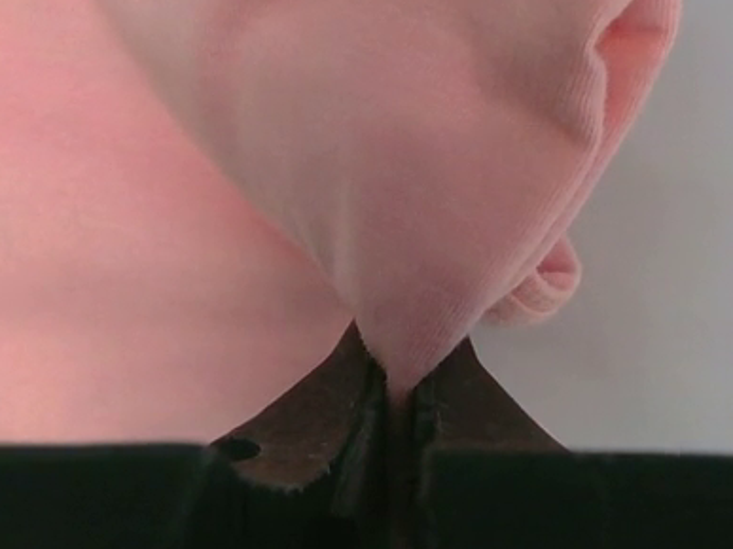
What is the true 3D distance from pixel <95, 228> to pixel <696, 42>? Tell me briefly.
It comes to 0.259 metres.
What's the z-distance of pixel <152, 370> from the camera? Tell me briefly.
Around 0.207 metres.
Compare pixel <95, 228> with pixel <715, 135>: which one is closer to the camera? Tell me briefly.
It's pixel <95, 228>.
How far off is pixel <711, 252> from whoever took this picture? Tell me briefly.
That's 0.296 metres.
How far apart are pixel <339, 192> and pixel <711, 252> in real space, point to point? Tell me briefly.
My estimate is 0.227 metres.
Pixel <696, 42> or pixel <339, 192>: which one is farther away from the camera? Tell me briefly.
Pixel <696, 42> is farther.
